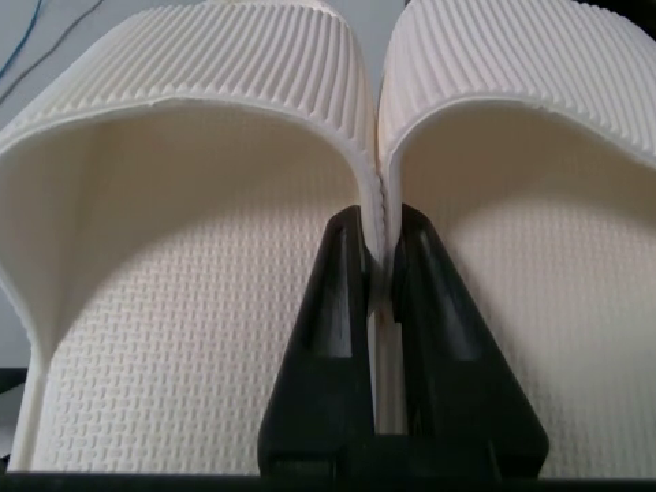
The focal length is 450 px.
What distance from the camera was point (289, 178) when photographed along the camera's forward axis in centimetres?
20.2

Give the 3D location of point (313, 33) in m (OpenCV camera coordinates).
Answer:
(-0.006, -0.090, 0.187)

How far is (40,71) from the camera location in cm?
105.2

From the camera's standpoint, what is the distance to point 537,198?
188mm

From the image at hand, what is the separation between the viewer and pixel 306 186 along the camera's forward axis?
0.658ft

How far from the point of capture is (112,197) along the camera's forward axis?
199 mm

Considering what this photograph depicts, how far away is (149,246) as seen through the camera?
19.9 centimetres

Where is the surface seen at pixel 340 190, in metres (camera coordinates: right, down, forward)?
(0.006, -0.024, 0.194)

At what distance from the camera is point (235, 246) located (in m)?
0.202

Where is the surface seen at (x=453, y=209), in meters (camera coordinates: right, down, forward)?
(0.053, -0.016, 0.188)

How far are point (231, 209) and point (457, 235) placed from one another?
10.1 centimetres

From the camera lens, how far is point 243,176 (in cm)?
20.3

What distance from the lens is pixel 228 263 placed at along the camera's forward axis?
19.9 centimetres

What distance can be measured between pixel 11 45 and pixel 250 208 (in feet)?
4.043
